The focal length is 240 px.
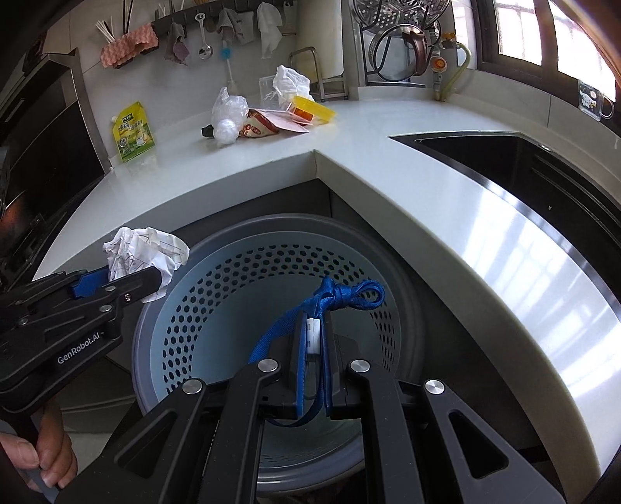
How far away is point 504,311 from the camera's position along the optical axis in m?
0.086

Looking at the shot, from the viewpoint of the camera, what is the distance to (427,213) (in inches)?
5.48

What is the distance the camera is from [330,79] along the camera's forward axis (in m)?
0.475

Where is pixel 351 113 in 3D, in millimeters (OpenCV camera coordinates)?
(75, -282, 379)

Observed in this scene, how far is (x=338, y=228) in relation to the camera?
240 mm

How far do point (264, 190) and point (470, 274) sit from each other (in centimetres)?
21.9

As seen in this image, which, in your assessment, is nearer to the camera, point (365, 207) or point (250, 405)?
point (250, 405)

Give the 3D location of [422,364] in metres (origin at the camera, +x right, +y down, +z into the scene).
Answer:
(0.078, 0.071, 0.146)

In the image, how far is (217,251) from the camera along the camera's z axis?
0.271m

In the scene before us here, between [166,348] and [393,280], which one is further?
[166,348]

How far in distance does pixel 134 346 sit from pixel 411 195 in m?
0.274

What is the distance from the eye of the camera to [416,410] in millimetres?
62

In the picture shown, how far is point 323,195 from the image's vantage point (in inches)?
11.82

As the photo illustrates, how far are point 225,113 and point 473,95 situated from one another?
0.677 m

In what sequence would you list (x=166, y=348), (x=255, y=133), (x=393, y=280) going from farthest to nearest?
(x=255, y=133)
(x=166, y=348)
(x=393, y=280)

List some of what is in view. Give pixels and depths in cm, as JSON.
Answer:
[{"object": "knotted blue strap", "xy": [342, 295], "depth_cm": 13.8}]

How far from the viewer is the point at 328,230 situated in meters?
0.251

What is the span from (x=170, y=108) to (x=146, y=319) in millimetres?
698
